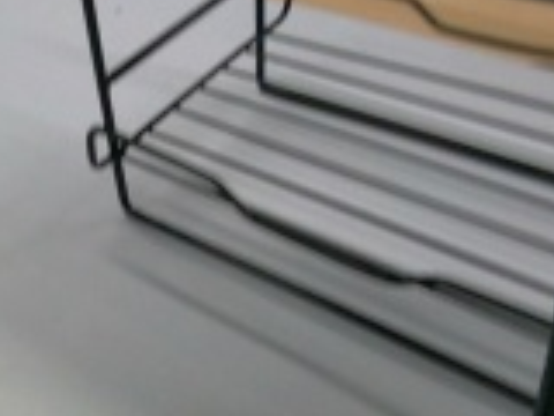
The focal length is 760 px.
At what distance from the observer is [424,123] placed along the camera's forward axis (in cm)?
36.3

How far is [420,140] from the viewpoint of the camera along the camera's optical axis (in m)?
0.353

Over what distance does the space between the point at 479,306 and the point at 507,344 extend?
0.017 meters

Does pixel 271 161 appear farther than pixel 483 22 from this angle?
No

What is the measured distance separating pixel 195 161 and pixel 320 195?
0.193ft

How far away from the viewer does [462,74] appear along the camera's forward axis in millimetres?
393

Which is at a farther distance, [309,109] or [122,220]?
[309,109]

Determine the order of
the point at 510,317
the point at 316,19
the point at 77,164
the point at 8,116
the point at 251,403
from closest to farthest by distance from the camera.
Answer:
the point at 251,403 < the point at 510,317 < the point at 77,164 < the point at 8,116 < the point at 316,19

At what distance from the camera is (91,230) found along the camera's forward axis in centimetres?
30.9

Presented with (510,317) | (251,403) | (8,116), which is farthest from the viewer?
(8,116)

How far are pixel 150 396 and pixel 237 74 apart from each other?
19.5 centimetres

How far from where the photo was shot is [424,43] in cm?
41.5

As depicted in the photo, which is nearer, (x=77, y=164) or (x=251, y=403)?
(x=251, y=403)

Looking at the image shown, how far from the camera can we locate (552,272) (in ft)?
0.975

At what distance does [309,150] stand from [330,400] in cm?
13.1

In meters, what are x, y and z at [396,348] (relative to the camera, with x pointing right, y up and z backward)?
(0.039, -0.048, -0.271)

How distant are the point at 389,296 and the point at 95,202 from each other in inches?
5.03

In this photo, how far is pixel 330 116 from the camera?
36.8cm

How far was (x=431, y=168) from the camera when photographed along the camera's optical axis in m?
0.340

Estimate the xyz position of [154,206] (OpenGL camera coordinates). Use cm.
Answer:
(-5.3, 0.1, -32.1)

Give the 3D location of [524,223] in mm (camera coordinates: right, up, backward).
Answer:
(91, -7, -315)

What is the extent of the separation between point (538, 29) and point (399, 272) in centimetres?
21.3

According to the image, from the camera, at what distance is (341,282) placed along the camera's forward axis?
11.50 inches
